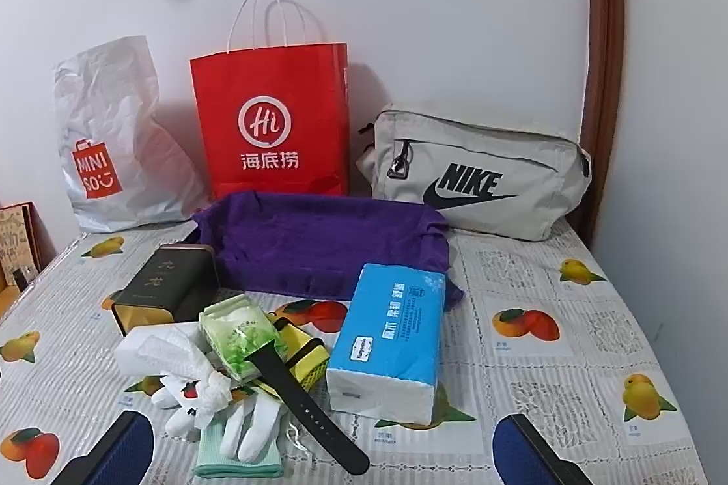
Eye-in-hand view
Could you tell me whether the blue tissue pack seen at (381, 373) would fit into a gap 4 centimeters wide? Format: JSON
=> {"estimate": false}
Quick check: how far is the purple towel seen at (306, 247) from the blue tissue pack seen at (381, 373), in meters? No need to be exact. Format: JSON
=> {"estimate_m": 0.30}
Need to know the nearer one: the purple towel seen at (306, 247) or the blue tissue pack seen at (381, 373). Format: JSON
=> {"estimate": "blue tissue pack"}
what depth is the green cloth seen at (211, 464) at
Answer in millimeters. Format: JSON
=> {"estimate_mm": 289}
